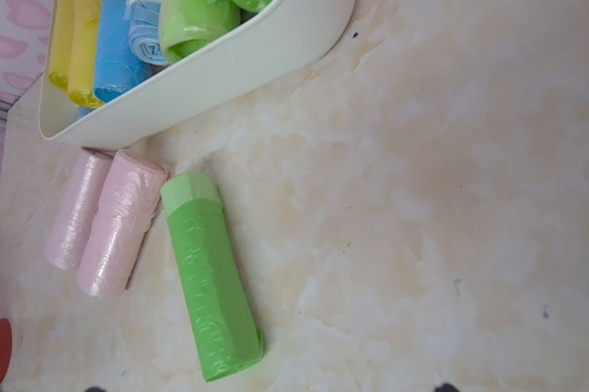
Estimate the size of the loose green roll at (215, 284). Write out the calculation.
Physical size: about 14.7 cm
Edges: (189, 172), (236, 372)
Size in the image = sqrt((236 - 189)^2 + (372 - 172)^2) = 205 px
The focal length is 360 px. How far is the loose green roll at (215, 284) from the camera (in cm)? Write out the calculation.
Depth = focal length * physical size / size in the image = 360 * 14.7 / 205 = 25.8 cm
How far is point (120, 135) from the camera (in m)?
0.38
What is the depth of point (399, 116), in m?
0.23
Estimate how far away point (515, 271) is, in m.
0.18
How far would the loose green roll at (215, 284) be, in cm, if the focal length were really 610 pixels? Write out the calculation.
Depth = focal length * physical size / size in the image = 610 * 14.7 / 205 = 43.7 cm
